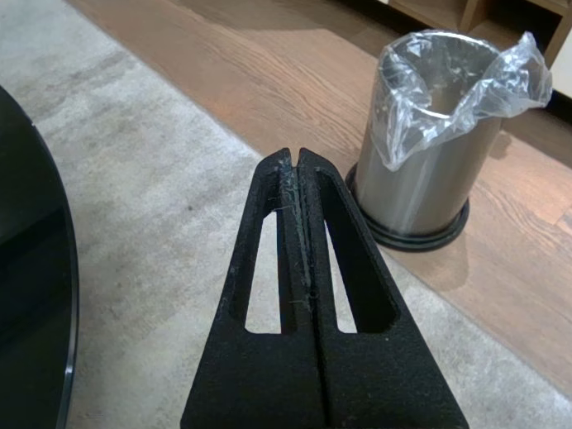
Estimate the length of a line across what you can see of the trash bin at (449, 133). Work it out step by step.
Physical span ≈ 36.0 cm
Endpoints: (418, 251), (475, 38)
Span in the image = sqrt((475 - 418)^2 + (251 - 38)^2) = 220 px
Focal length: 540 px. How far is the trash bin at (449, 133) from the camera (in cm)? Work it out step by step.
Depth = focal length * physical span / span in the image = 540 * 36.0 / 220 = 88.4 cm
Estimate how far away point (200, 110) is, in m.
1.188
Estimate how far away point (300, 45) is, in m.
1.342
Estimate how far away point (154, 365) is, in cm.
82.6
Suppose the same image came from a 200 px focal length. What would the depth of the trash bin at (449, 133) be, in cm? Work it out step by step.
Depth = focal length * physical span / span in the image = 200 * 36.0 / 220 = 32.7 cm
